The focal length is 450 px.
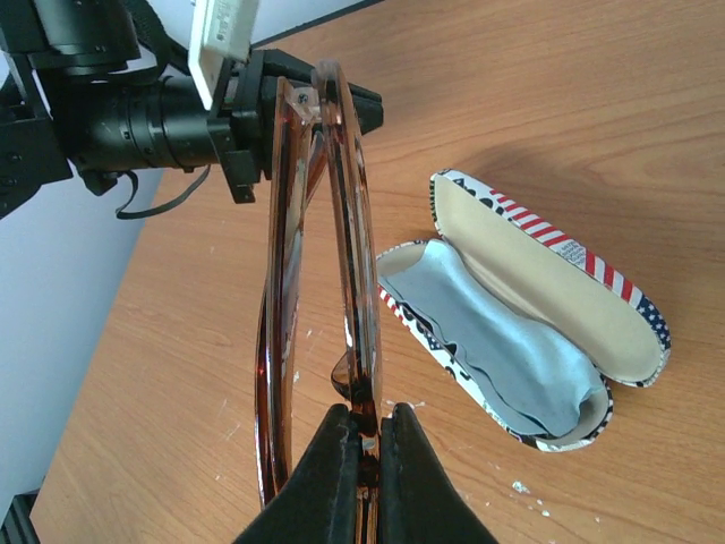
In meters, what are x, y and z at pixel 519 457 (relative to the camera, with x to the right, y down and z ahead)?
(0.086, 0.102, 0.240)

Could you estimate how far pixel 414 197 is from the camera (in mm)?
344

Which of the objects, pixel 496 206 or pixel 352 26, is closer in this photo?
pixel 496 206

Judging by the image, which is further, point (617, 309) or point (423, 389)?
point (423, 389)

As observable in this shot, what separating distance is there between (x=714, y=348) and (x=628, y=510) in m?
0.09

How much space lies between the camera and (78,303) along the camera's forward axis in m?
0.68

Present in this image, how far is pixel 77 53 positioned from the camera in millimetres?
252

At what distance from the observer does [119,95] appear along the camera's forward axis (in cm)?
27.2

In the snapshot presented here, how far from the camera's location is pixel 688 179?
0.23 metres

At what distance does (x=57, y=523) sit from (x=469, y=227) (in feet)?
2.07

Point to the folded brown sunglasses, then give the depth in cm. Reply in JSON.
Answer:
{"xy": [323, 261], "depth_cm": 38.7}

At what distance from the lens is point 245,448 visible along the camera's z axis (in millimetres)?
378

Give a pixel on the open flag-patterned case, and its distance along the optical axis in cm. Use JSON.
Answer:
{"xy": [532, 306], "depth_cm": 24.8}

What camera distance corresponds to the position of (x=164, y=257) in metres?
0.59

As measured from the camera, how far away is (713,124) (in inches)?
9.03

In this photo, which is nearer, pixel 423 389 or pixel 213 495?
pixel 423 389

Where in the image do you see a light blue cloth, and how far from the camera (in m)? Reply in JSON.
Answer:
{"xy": [499, 340], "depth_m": 0.242}

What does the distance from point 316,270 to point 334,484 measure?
1.087ft

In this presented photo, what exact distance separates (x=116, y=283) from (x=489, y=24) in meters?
0.66

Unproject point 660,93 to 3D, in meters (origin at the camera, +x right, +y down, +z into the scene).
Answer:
(0.171, -0.101, 0.251)
